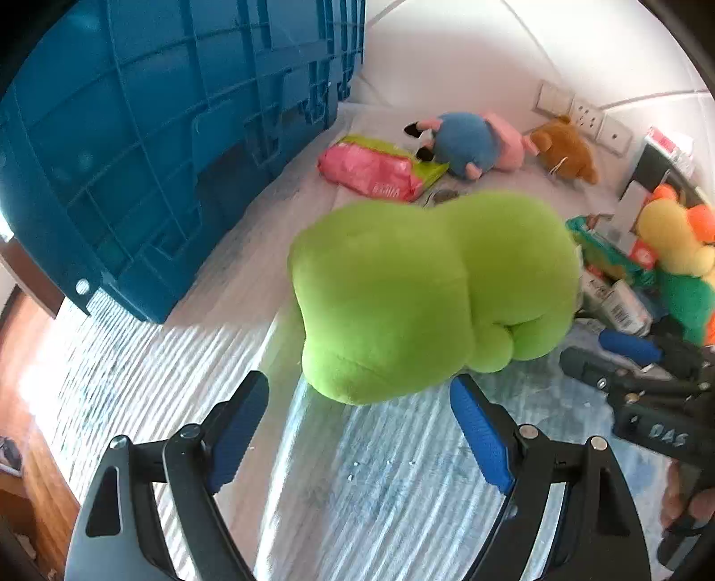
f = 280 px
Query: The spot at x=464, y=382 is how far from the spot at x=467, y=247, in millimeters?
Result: 70 millimeters
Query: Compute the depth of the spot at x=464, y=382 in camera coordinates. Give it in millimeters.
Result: 104 millimeters
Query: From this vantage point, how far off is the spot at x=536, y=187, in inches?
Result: 13.7 inches
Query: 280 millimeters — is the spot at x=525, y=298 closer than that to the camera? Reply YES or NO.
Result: YES
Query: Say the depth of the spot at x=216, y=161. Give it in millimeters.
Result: 169 millimeters
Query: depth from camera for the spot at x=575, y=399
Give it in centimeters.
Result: 17.1 centimeters
